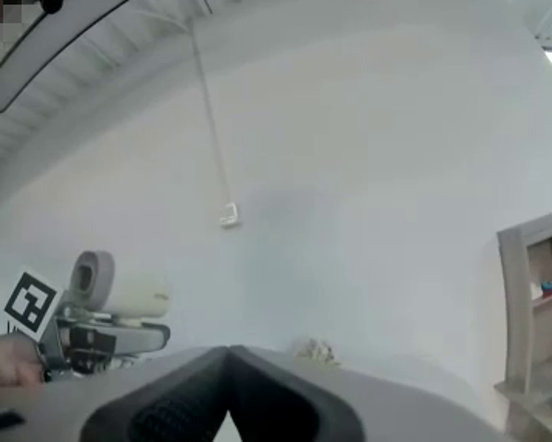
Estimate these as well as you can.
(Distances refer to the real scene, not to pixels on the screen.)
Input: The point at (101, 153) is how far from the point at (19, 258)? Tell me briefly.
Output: That's roughly 122.0 cm.
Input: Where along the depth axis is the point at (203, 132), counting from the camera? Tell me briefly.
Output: Approximately 102.3 cm.
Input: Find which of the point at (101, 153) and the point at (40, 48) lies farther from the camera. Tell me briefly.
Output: The point at (101, 153) is farther.
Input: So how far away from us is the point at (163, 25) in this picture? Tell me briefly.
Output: Maybe 111.2 cm.
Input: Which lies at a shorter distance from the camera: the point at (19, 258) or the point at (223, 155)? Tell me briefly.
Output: The point at (223, 155) is nearer.
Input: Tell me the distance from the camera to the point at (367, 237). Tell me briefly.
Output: 86.1 cm from the camera.
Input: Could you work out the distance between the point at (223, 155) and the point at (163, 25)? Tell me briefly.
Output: About 105.2 cm.
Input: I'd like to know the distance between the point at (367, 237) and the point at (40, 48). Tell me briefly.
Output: Just about 165.0 cm.
